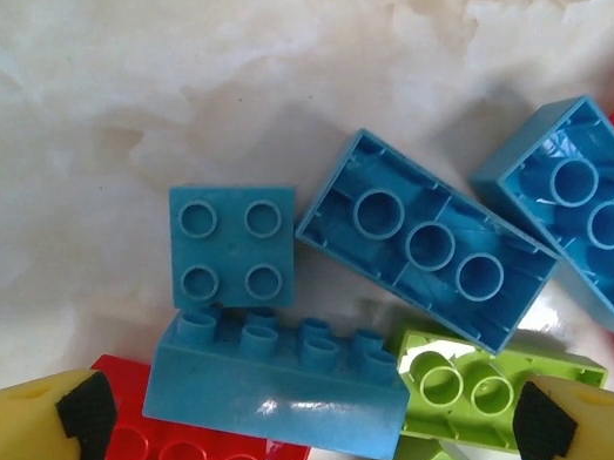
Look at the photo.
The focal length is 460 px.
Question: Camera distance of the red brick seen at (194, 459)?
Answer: 12.6cm

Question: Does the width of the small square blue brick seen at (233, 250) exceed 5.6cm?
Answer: no

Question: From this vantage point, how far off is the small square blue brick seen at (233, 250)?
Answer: 11.8cm

